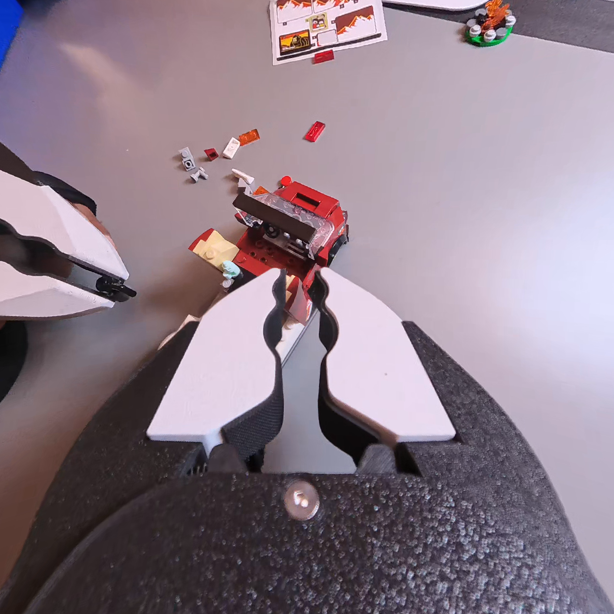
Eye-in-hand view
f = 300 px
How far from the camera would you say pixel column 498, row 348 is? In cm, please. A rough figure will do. It's 17 cm away.
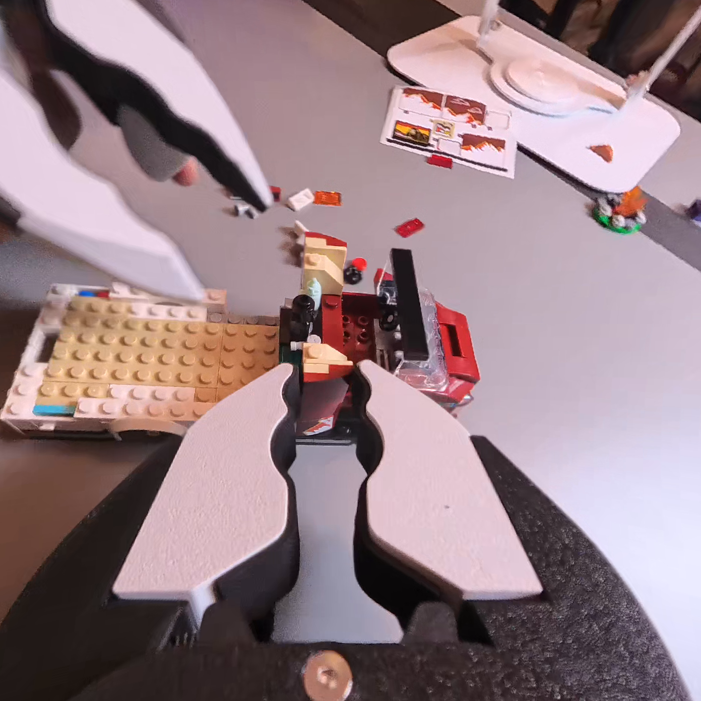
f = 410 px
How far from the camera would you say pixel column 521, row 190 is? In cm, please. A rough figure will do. It's 30 cm away.
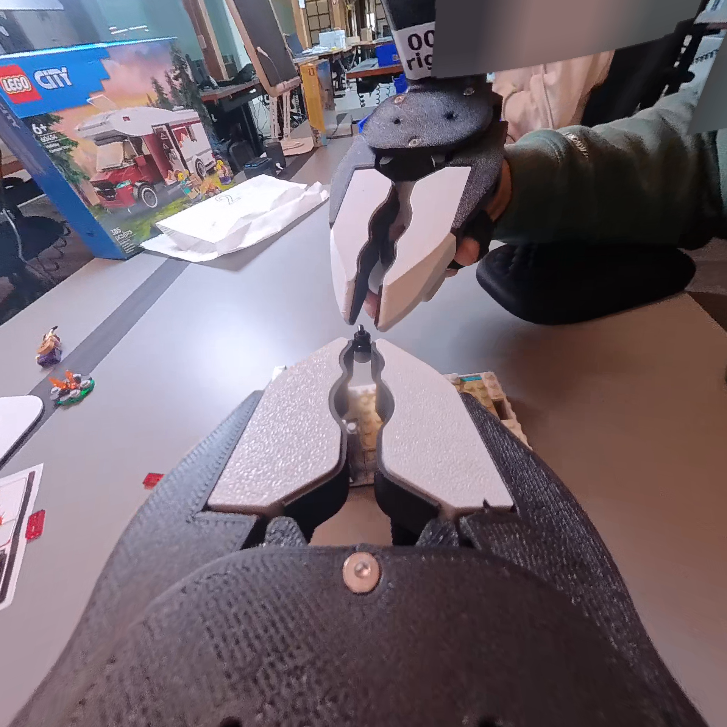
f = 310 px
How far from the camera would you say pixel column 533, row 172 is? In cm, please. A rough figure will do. It's 23 cm away.
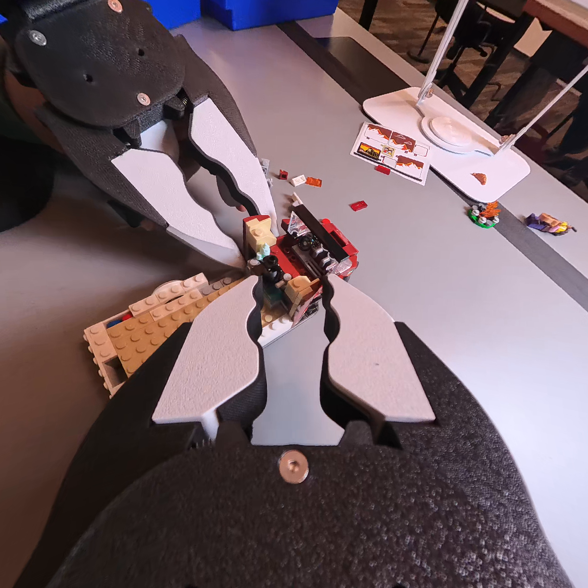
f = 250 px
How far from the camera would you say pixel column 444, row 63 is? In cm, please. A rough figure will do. It's 240 cm away.
